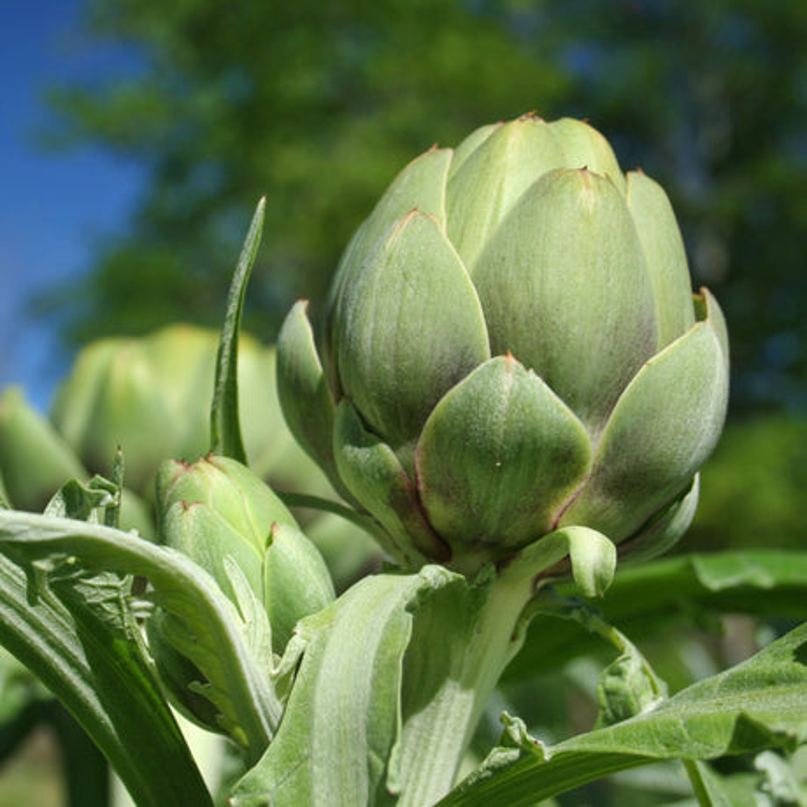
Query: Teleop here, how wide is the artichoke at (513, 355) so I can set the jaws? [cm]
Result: The artichoke at (513, 355): about 9.9 cm.
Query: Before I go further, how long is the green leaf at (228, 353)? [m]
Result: About 0.060 m.
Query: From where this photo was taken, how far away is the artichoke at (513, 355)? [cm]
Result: Approximately 33.3 cm.
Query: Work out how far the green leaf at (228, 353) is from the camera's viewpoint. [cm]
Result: Estimated at 36.0 cm.
